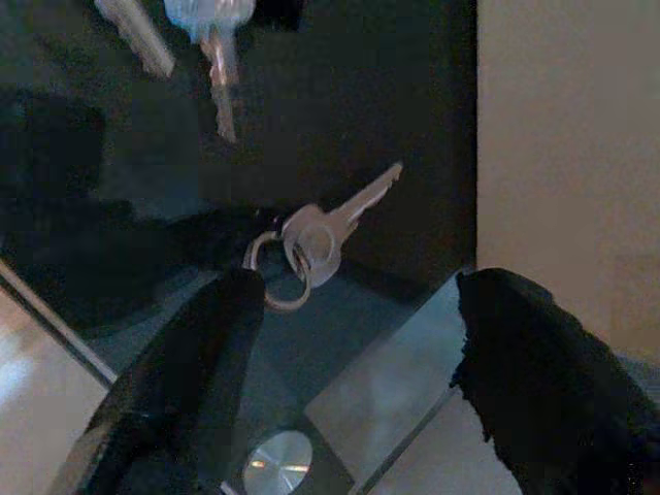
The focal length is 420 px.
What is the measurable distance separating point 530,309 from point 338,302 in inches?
3.67

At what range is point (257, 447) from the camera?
156mm

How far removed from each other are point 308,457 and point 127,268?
0.371ft

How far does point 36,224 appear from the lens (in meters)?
0.097

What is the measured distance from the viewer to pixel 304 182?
0.136 meters

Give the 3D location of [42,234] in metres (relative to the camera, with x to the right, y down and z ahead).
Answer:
(-0.068, -0.002, 0.098)

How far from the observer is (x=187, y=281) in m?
0.120

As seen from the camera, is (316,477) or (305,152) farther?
(316,477)

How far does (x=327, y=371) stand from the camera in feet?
0.555

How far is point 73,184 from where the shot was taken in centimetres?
9.9

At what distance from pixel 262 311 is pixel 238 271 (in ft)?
0.042

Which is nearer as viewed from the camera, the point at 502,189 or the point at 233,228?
the point at 233,228

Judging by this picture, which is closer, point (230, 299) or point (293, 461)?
point (230, 299)

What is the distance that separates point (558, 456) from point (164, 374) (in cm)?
6.3

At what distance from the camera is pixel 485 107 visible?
168mm

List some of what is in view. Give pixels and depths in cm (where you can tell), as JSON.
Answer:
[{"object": "plain silver key", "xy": [327, 233], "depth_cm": 14.1}, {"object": "split ring", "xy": [276, 270]}]

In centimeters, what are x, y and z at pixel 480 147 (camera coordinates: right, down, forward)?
(6.4, -4.0, 17.7)

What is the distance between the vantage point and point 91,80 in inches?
3.77
